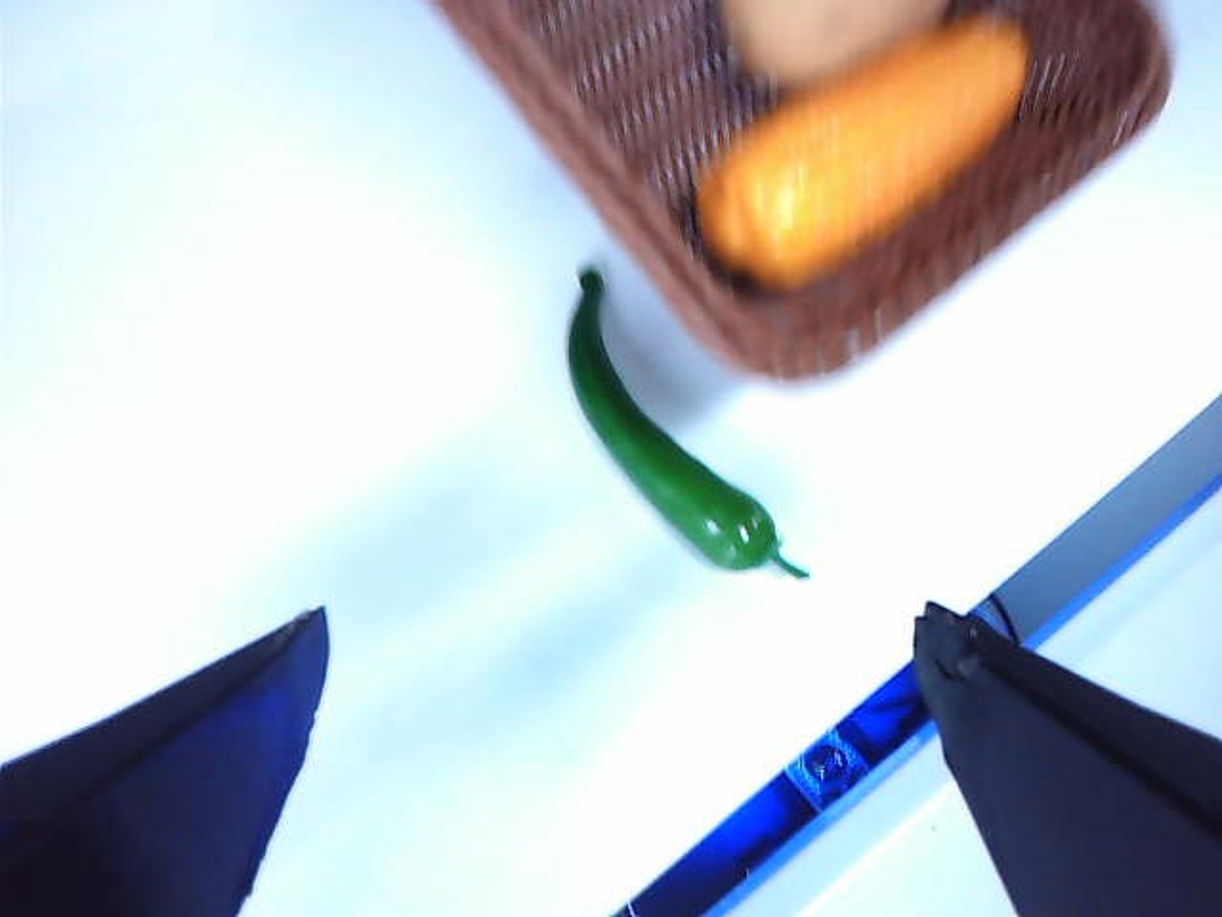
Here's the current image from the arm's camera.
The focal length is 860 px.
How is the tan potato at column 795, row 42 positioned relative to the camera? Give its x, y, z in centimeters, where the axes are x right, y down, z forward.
(6.3, -15.4, 32.3)
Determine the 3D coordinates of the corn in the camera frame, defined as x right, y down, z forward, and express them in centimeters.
(6.8, -9.6, 29.0)
